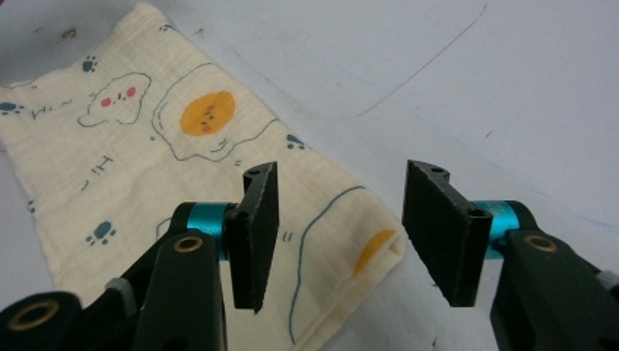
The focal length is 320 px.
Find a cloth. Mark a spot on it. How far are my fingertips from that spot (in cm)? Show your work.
Where the fingertips would meet: pixel (334, 193), depth ≈ 11.2 cm
Cloth: pixel (136, 130), depth ≈ 21.4 cm
Ahead = object depth - fingertip depth = 21.4 - 11.2 = 10.2 cm
Right of the fingertips ≈ -12.6 cm
Down from the fingertips ≈ -3.6 cm
Total distance = √(ahead² + right² + down²) = √(10.2² + (-12.6)² + (-3.6)²) = 16.6 cm
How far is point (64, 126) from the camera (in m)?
0.236
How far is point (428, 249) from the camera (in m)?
0.087
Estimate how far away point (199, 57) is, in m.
0.236
